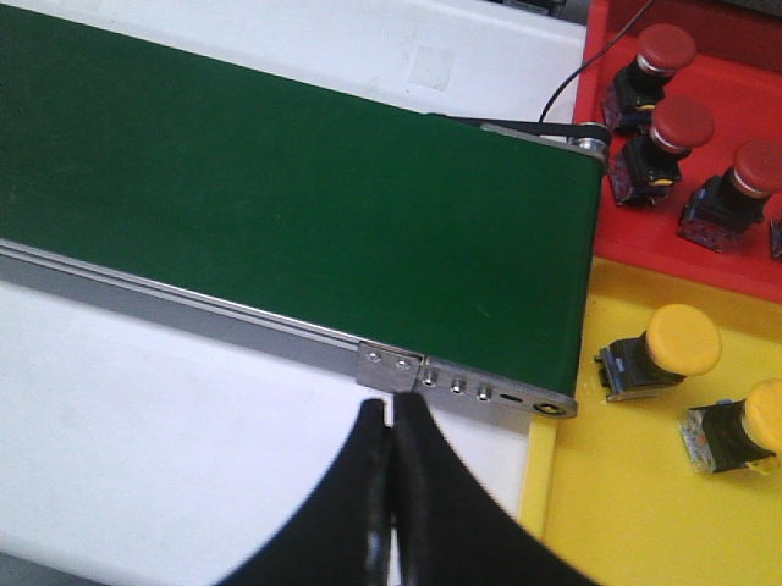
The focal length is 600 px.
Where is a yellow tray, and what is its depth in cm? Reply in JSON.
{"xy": [615, 497], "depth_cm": 34.5}
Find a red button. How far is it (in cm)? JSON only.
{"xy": [666, 45], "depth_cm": 39.5}
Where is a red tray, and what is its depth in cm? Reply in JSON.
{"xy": [734, 76], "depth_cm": 49.4}
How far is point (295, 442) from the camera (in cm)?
34.5
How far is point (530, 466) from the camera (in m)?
0.33
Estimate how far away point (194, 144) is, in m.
0.34
